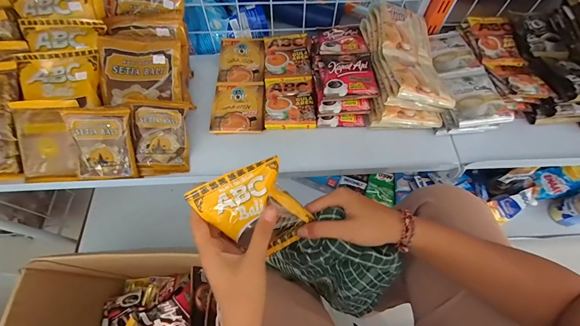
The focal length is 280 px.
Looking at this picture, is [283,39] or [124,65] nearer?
[124,65]

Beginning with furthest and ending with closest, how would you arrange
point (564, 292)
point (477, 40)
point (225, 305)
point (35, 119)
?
point (477, 40), point (35, 119), point (564, 292), point (225, 305)

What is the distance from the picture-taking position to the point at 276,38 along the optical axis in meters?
0.561

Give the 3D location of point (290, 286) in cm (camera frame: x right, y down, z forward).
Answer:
(0.1, 17.7, 40.6)

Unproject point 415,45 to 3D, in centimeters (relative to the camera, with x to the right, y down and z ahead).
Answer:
(22.6, -21.1, 50.5)

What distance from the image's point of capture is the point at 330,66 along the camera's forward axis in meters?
0.464

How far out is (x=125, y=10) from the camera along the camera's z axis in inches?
19.10

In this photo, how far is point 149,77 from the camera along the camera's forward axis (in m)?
0.453

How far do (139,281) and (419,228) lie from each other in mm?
788

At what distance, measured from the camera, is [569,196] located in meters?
0.768

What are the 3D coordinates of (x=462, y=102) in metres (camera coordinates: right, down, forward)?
(0.282, -0.099, 0.458)

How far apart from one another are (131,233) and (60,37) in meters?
0.631

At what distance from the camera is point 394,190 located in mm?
829

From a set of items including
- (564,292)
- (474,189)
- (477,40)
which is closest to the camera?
(564,292)

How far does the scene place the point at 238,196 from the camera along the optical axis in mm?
279

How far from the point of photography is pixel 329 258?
30.7 centimetres

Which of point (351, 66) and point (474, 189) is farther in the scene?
point (474, 189)

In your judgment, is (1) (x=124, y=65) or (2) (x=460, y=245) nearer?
(2) (x=460, y=245)

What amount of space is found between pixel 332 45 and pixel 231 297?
1.444 ft

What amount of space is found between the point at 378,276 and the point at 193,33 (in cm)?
54.9

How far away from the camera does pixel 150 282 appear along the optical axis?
76.9 centimetres

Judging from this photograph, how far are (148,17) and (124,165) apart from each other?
0.255m

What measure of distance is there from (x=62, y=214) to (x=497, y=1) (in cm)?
115.6
